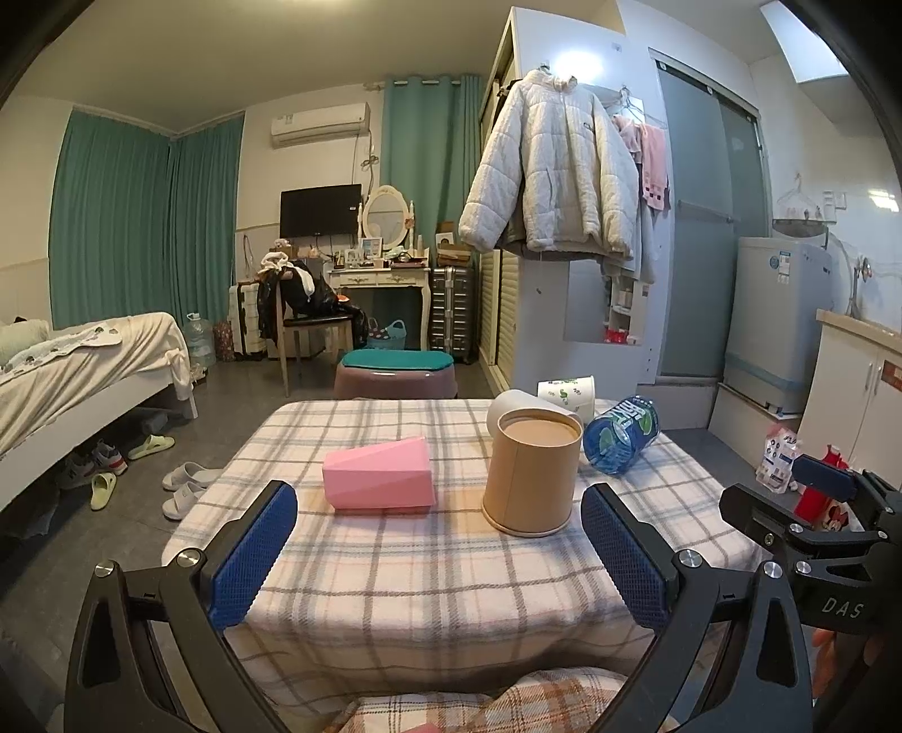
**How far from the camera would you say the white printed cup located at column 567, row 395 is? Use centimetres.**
45

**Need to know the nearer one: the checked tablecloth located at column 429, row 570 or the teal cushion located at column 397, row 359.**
checked tablecloth

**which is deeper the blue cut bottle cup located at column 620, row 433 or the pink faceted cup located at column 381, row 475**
blue cut bottle cup

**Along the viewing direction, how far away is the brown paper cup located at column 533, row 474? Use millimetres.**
258

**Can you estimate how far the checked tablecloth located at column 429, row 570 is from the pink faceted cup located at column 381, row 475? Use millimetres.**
89

